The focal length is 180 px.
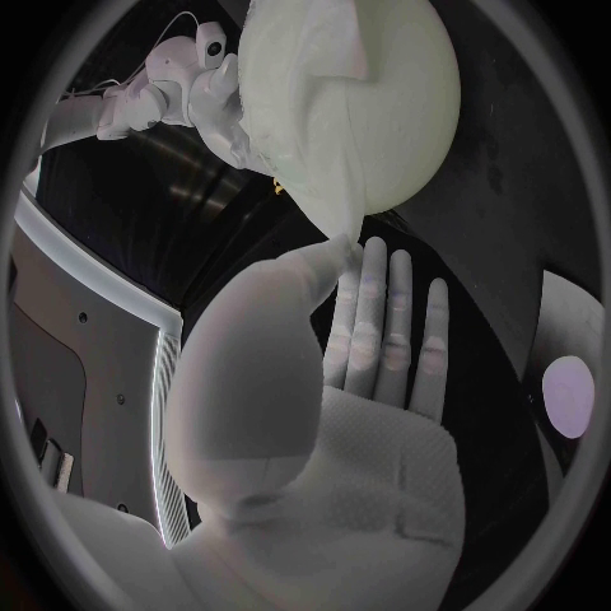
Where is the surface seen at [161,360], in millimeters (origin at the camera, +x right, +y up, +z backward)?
(-1023, -306, -918)

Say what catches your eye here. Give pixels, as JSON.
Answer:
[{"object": "sheet face mask", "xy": [301, 103]}, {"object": "pale green balloon", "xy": [414, 115]}]

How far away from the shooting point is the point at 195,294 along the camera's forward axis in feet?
3.550

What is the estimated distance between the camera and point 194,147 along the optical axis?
620 mm

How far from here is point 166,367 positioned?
0.942 metres

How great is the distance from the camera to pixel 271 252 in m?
0.788

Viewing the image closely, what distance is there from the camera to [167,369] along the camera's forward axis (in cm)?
94.6

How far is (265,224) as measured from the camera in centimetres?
85.0

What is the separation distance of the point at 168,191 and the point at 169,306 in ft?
2.253

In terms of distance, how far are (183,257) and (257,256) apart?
0.566 meters

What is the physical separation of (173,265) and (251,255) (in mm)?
603

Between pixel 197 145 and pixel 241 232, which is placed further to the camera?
pixel 241 232

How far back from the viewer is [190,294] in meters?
1.102

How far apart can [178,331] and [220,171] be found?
966mm

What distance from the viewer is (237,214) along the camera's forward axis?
0.918 m

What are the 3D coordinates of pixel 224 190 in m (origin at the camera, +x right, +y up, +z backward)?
(-0.466, 0.516, -0.813)
